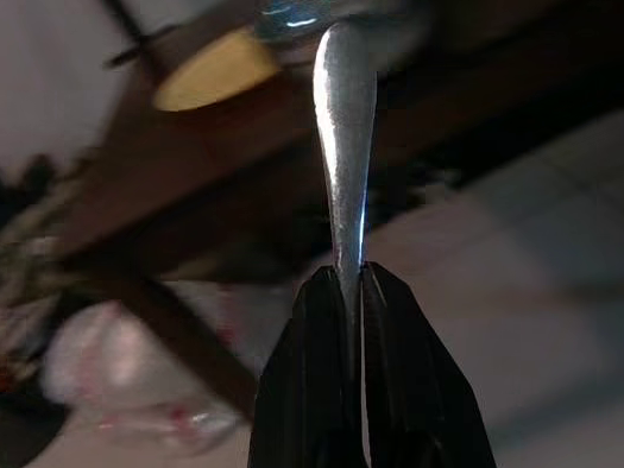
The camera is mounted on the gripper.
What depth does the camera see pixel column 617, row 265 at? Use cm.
Maybe 89.6 cm.
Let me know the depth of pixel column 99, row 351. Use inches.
Around 38.7 in.
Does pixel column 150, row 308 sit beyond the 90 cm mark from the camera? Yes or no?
no
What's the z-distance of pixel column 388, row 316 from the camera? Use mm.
It's 86 mm away.
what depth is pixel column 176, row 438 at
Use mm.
Close to 1013 mm.
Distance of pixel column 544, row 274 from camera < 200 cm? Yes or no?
yes
